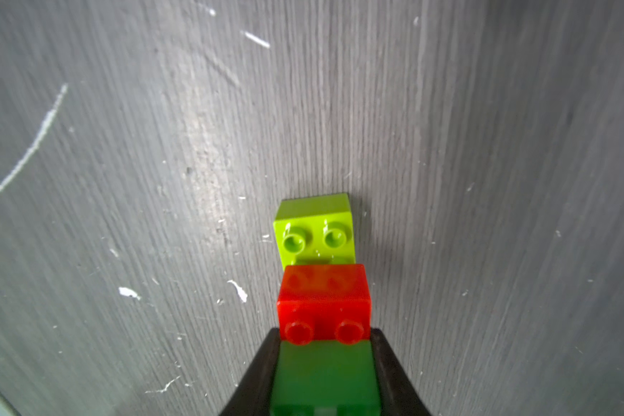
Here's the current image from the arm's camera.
What left-right shift would put the TCP in line with the red brick at pixel [323, 298]?
Answer:
0.4 centimeters to the left
the green brick at pixel [323, 374] less than 5 centimeters from the end effector fingertips
Answer:
yes
Which direction along each gripper axis, and how far, to get the fingertips on the yellow-green brick at pixel [317, 232]?
Answer:
0.7 centimeters to the left; 3.6 centimeters up; 1.8 centimeters forward
